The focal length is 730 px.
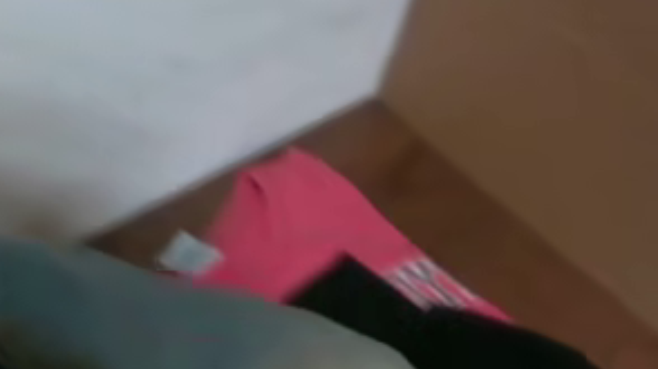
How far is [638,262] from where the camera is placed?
23.95 inches

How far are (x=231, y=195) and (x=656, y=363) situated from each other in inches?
13.63

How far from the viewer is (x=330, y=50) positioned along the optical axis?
0.620 meters

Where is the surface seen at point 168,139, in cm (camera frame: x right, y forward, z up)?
(-12.2, 53.8, 3.4)

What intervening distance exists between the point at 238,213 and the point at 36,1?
0.897 ft

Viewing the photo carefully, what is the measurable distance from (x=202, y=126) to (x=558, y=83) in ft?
0.886

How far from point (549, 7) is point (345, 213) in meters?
0.216

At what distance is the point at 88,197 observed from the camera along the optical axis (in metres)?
0.515

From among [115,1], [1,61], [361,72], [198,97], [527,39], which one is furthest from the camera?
[361,72]

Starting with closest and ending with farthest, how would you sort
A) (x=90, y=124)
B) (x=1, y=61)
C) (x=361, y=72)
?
(x=1, y=61)
(x=90, y=124)
(x=361, y=72)

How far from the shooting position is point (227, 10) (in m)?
0.484

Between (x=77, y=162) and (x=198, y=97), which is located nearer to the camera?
(x=77, y=162)

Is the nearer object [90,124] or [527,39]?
[90,124]

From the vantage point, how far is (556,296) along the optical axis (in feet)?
2.044

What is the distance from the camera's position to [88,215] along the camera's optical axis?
0.528 m

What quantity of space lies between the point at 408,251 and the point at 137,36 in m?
0.285

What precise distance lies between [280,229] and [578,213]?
0.779ft

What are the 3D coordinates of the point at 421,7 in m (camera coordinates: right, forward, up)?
(0.076, 0.648, 0.152)

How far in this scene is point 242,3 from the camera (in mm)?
493

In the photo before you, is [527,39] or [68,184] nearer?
[68,184]

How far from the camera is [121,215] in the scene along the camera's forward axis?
0.562 meters

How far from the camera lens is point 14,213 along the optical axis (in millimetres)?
465

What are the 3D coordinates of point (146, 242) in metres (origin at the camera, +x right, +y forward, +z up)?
(-0.145, 0.562, -0.046)
